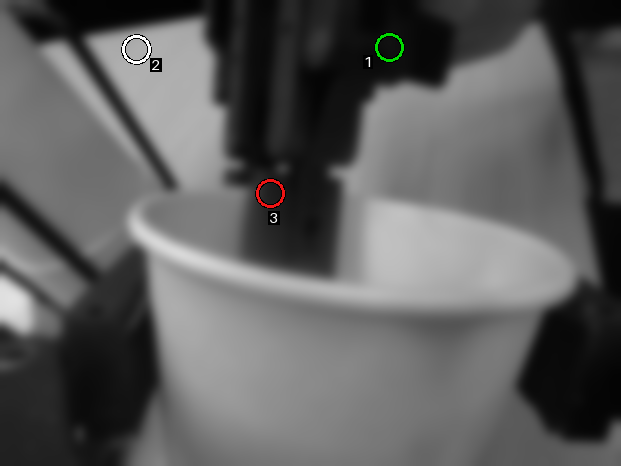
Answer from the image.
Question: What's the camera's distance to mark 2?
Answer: approximately 454 millimetres

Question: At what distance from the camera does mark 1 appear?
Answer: approximately 93 millimetres

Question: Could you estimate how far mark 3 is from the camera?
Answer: approximately 101 millimetres

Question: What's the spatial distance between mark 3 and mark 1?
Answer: approximately 42 millimetres

